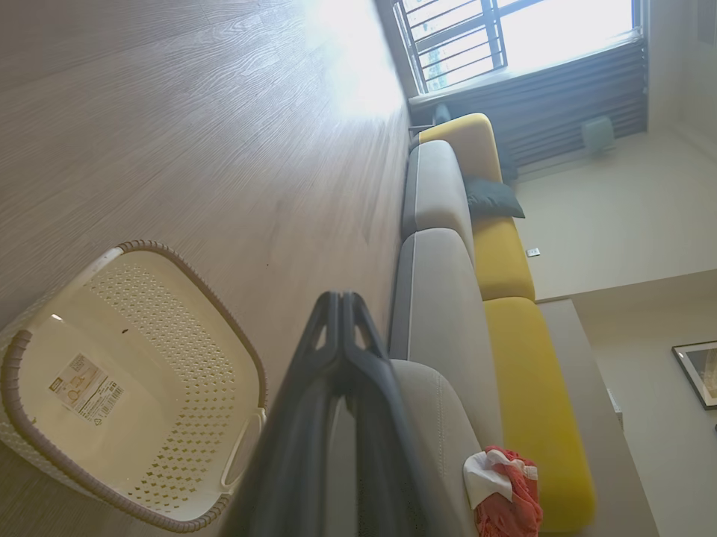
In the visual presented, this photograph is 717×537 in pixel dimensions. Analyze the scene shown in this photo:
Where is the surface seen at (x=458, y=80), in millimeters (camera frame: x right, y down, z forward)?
(1021, -1934, 3703)

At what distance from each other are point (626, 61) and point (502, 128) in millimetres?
1180

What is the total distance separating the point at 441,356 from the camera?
130.4 cm

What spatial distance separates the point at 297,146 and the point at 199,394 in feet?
2.683

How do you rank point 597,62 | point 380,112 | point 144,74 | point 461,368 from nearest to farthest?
point 144,74 < point 461,368 < point 380,112 < point 597,62

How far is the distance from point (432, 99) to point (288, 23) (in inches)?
101.53

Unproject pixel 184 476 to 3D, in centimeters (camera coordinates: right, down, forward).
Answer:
(-22.3, 26.7, 46.4)

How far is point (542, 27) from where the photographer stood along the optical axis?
3520mm

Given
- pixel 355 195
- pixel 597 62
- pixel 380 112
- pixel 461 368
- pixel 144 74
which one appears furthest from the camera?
pixel 597 62

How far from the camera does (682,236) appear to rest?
253.5cm

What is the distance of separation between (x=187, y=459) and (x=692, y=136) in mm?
4714

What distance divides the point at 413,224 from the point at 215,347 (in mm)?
1669

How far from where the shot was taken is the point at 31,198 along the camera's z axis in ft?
1.427

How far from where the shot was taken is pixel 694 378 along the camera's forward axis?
2245 millimetres

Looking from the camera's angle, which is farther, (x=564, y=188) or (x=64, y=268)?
(x=564, y=188)

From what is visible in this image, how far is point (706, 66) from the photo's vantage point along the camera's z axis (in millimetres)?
3068

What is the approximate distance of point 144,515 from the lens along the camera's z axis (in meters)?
0.337

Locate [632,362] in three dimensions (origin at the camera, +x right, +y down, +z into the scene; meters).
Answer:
(1.818, 0.630, 2.456)

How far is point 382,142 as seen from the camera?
2219 mm

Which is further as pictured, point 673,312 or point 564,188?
point 564,188

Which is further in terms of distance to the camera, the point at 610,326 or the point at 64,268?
the point at 610,326

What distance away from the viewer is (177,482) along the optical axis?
1.502ft

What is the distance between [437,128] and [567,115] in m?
1.521
